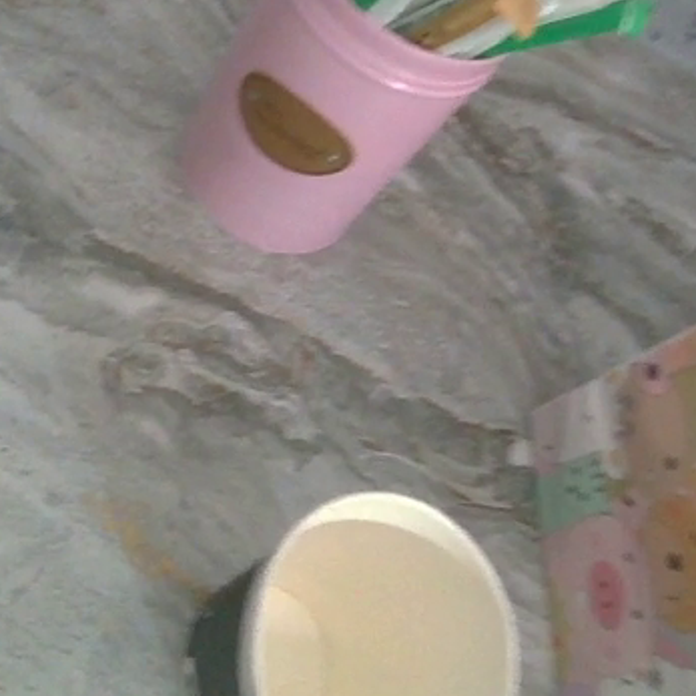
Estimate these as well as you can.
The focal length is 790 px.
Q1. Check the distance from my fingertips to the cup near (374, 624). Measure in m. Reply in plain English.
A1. 0.23 meters away.

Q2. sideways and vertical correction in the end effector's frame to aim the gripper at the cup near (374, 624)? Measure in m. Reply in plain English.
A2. The gripper should go 0.01 meters right and 0.18 meters down.

